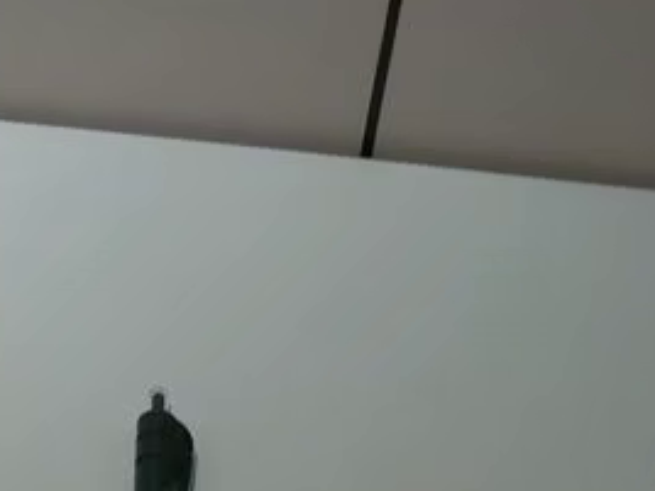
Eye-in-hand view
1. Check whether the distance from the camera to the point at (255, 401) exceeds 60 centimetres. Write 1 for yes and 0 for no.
0
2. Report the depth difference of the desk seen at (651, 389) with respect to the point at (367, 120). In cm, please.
Around -7.2 centimetres.
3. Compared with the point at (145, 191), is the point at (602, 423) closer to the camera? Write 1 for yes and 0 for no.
1
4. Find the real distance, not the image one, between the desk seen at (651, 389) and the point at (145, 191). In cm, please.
Around 18.6 centimetres.
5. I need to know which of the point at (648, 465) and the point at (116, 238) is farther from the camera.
The point at (116, 238).
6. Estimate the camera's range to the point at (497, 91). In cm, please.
Around 37.8 centimetres.
